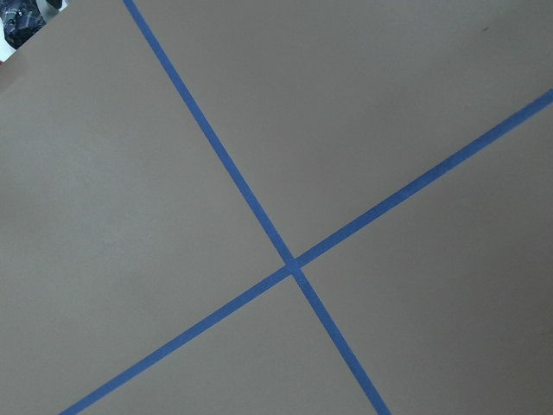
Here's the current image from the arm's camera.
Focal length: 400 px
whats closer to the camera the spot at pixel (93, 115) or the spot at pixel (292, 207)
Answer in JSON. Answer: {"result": "spot at pixel (292, 207)"}
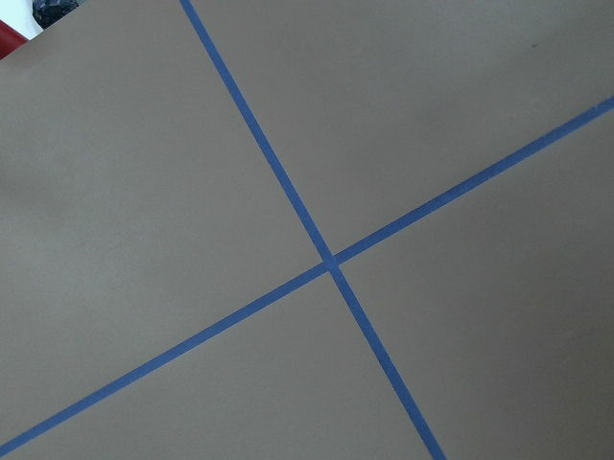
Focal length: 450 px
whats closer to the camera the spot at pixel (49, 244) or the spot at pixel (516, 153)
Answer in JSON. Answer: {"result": "spot at pixel (516, 153)"}
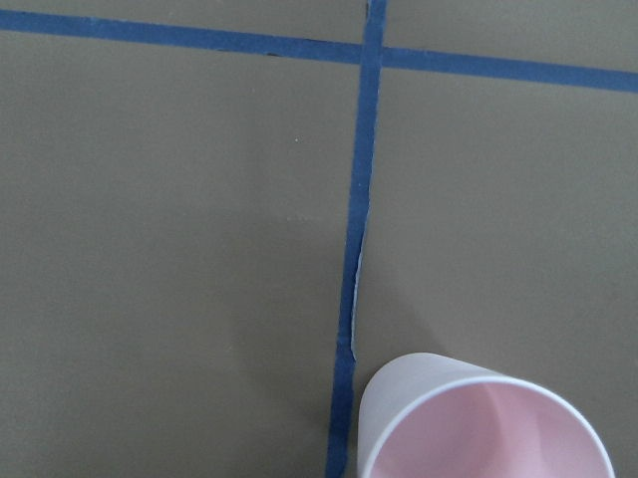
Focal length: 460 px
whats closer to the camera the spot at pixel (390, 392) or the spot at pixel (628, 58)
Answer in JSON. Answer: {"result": "spot at pixel (390, 392)"}
